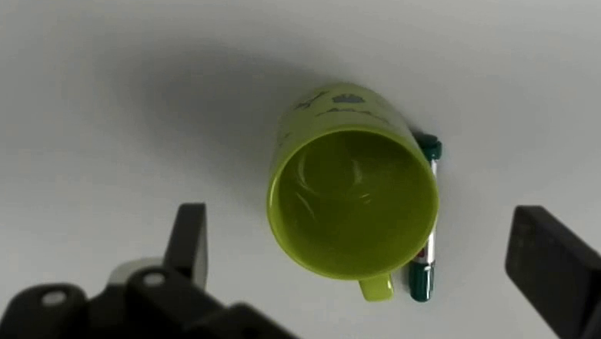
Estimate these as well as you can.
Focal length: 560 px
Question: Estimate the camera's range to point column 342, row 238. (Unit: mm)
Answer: Roughly 332 millimeters.

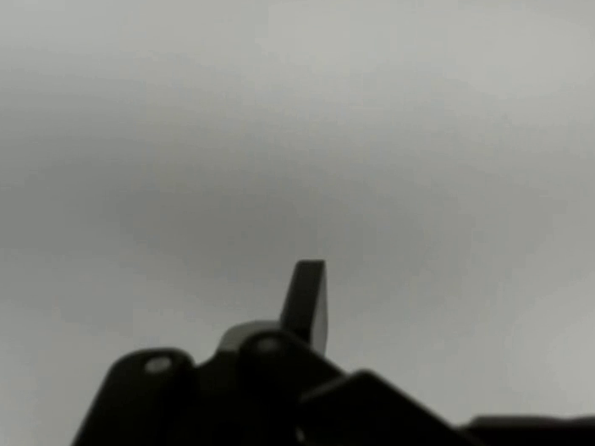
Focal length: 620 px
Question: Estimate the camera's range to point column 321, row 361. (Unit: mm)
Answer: Roughly 112 millimeters.

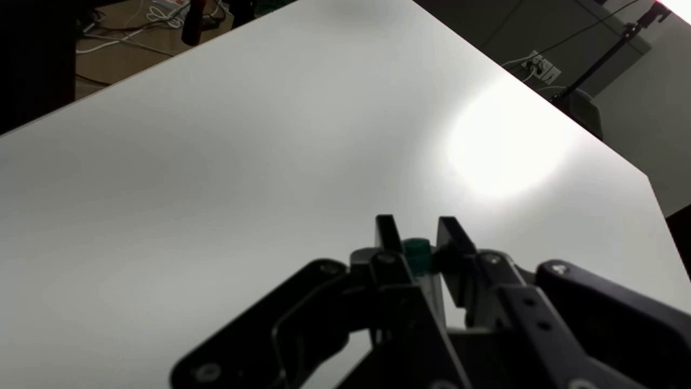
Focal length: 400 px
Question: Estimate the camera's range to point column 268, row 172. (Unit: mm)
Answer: Roughly 358 millimeters.

